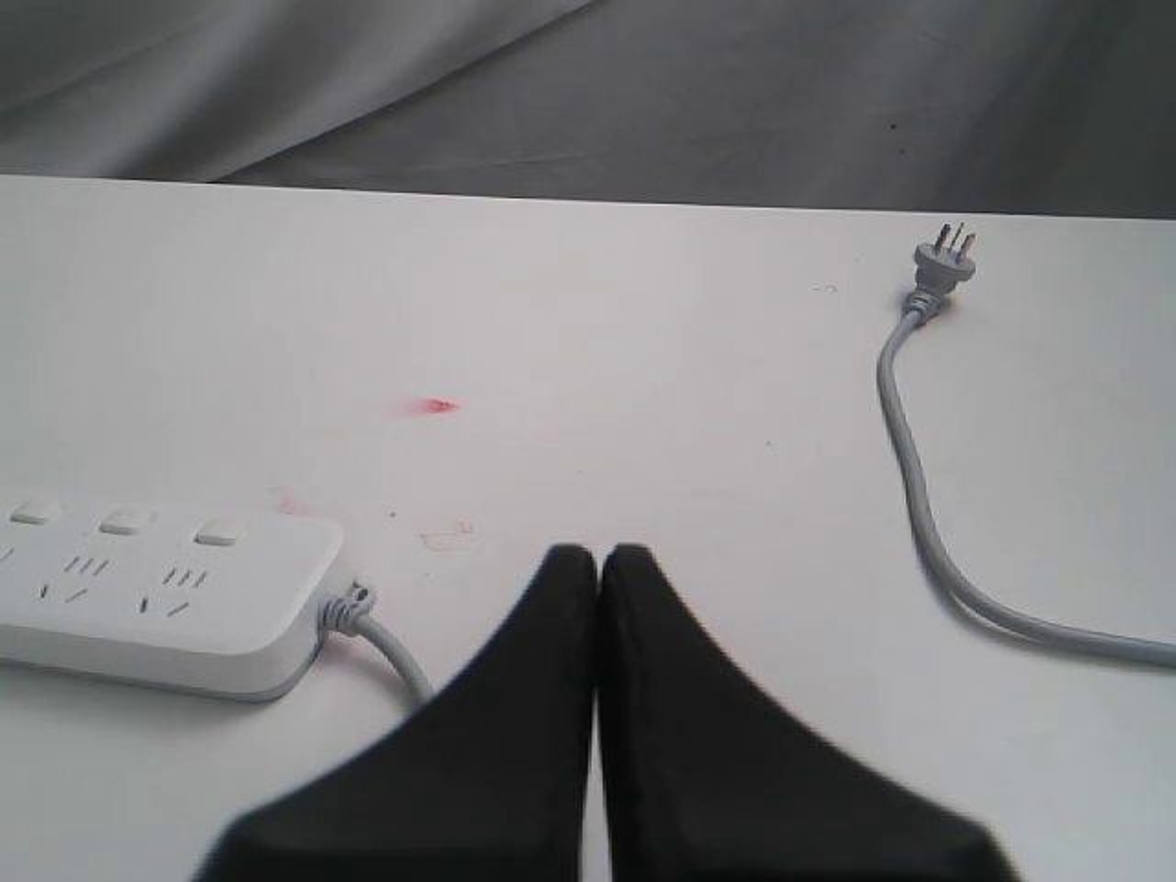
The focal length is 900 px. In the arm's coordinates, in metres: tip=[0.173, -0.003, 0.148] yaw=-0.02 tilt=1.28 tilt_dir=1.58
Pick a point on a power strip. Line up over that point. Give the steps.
Power strip: at (160, 596)
Spot straight below the gripper: below the picture
Gap right in the picture ≈ -0.161 m
Gap up in the picture ≈ 0.142 m
Picture right, in the arm's axes = (cos(yaw), sin(yaw)) = (cos(-0.02), sin(-0.02)) = (1.000, -0.020)
Picture up, in the arm's axes = (-sin(yaw), cos(yaw)) = (0.020, 1.000)
Move = gap right × picture right + gap up × picture up = -0.161 × (1.000, -0.020) + 0.142 × (0.020, 1.000) = (-0.158, 0.145) m
Goal = tip + move = (0.173, -0.003) + (-0.158, 0.145) = (0.015, 0.142) m
Distance to move = √((-0.158)² + 0.145²) = 0.214 m
Already lined up (within 0.02 m)? 0.214 ≥ 0.02, so no
